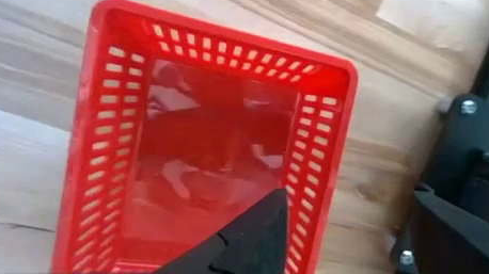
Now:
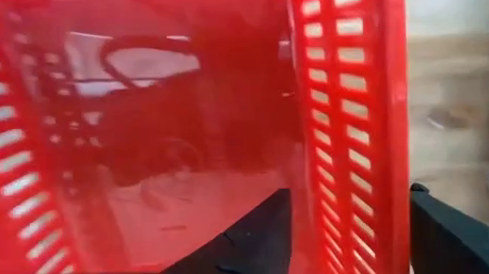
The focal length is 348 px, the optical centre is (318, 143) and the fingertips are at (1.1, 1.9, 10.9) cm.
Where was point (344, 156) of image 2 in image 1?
[301, 191]
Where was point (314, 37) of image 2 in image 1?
[304, 125]
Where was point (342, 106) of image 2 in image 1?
[309, 164]
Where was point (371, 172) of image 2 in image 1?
[311, 208]
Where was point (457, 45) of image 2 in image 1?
[382, 152]
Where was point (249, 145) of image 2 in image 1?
[248, 172]
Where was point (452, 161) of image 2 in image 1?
[364, 221]
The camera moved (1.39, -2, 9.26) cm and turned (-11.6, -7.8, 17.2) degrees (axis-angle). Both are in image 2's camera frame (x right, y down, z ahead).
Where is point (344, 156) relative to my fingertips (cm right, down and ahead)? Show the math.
Same point in image 1: (301, 191)
Lens distortion: small
Corrected for the turn = (301, 191) rotated by (11.6, 7.8, -17.2) degrees = (352, 117)
Parallax in y = 117 − 156 = -39 px
Pixels from centre = 117 − 143 = -26 px
Depth = (focal length × move down − pixels from centre × move ahead) / parallax = (348 × (-2) − (-26) × 9.26) / (-39) = (-696 − (-240.76)) / (-39) = -455.24 / (-39) = 11.7 cm
Right of the camera = (x − centre x) × depth / focal length = (344 − 318) × 11.7 / 348 = 0.9 cm
Down from the camera = (y − centre y) × depth / focal length = (156 − 143) × 11.7 / 348 = 0.4 cm
From the fingertips = (right, down, depth) − fingertips = (0.9, 0.4, 11.7) − (1.1, 1.9, 10.9) = (-0.2, -1.5, 0.8) cm
Would closing now pinch that exact spot? maybe
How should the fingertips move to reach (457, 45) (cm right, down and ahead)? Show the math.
Same point in image 1: (382, 152)
Lens distortion: small
Corrected for the turn = (382, 152) rotated by (11.6, 7.8, -17.2) degrees = (423, 53)
Parallax in x = 423 − 457 = -34 px
Pixels from centre = 423 − 318 = 105 px
Depth = (focal length × move right − pixels from centre × move ahead) / parallax = (348 × 1.39 − 105 × 9.26) / (-34) = (483.72 − 972.3) / (-34) = -488.58 / (-34) = 14.4 cm
Right of the camera = (x − centre x) × depth / focal length = (457 − 318) × 14.4 / 348 = 5.8 cm
Down from the camera = (y − centre y) × depth / focal length = (45 − 143) × 14.4 / 348 = -4.1 cm
From the fingertips = (right, down, depth) − fingertips = (5.8, -4.1, 14.4) − (1.1, 1.9, 10.9) = (4.7, -6.0, 3.5) cm
Would closing now pinch that exact spot? no
